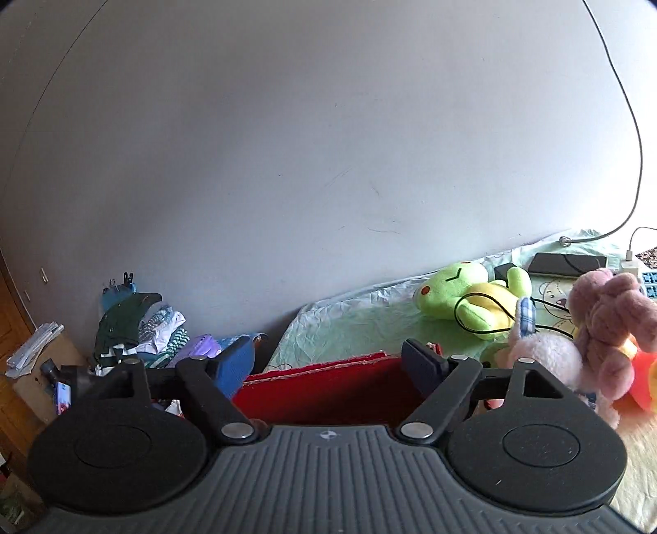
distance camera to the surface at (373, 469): 43 mm.
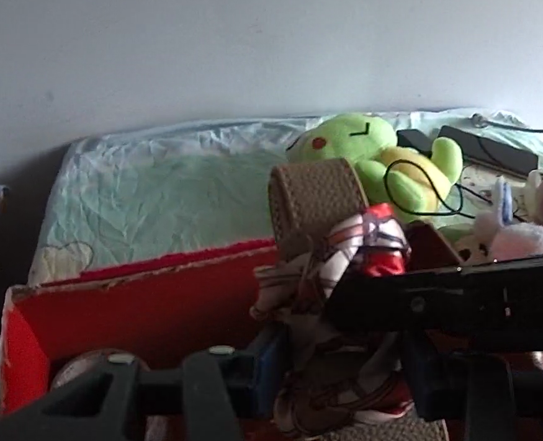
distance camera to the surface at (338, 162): 175 mm.
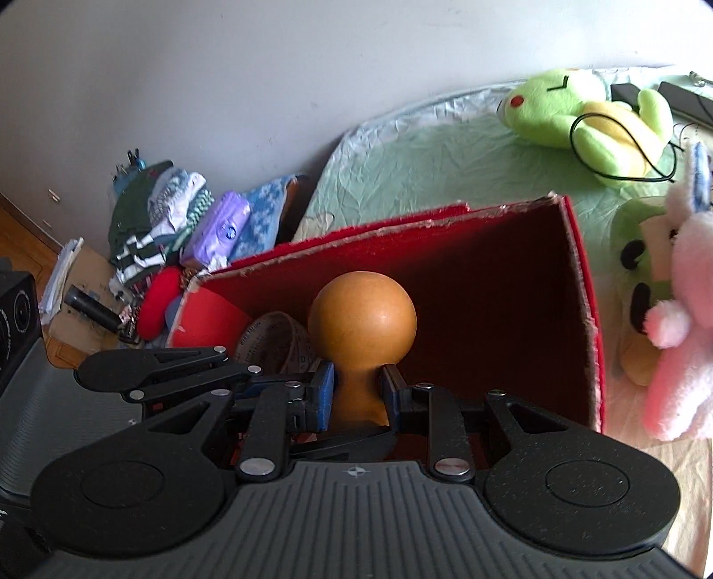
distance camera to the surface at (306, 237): 458 mm.
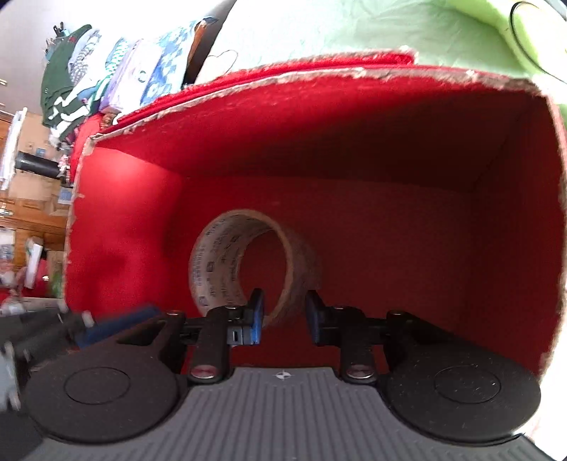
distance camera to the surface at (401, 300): 176 mm.
